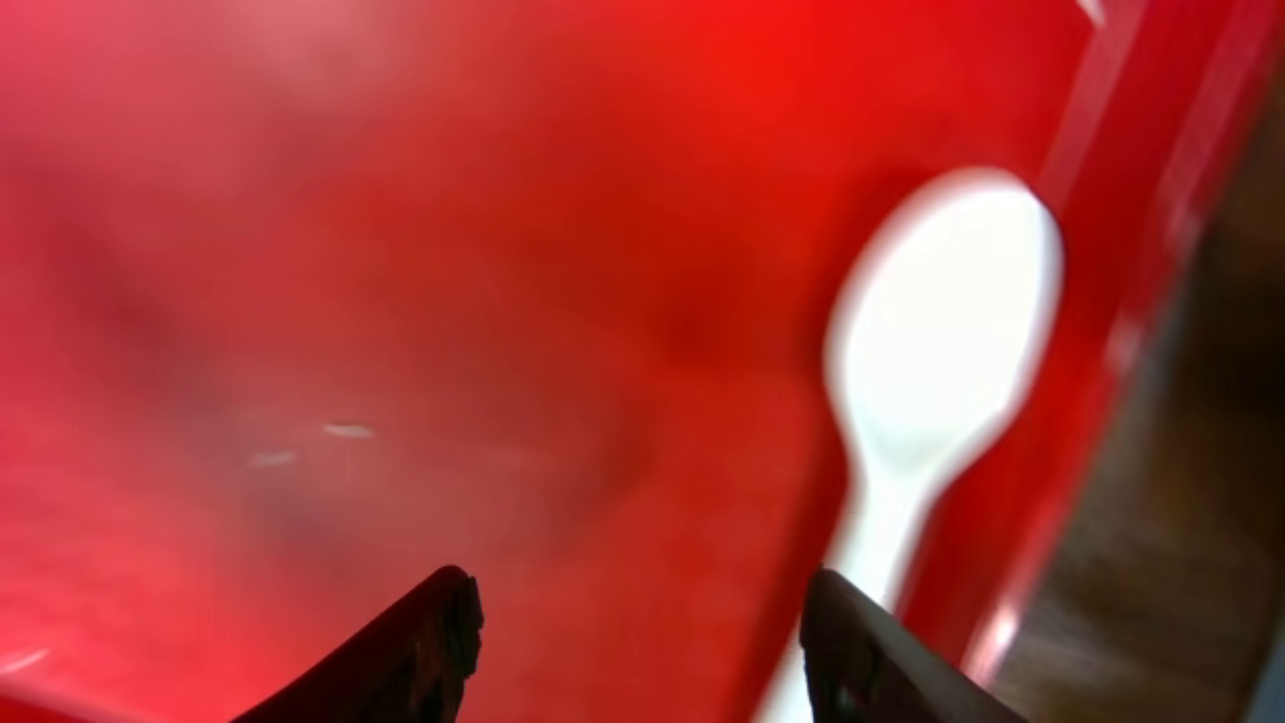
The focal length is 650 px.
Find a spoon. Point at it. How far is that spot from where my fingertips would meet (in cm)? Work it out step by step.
Where the fingertips would meet: at (634, 599), depth: about 9.5 cm
Spoon: at (940, 320), depth: about 12.1 cm
Ahead = object depth - fingertip depth = 12.1 - 9.5 = 2.6 cm
Right of the fingertips: about 5.7 cm
Down from the fingertips: about -4.2 cm
Total distance = sqrt(ahead^2 + right^2 + down^2) = sqrt(2.6^2 + 5.7^2 + (-4.2)^2) = 7.5 cm
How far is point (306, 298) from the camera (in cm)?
14.8
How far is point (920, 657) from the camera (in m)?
0.066
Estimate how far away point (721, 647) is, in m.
0.153
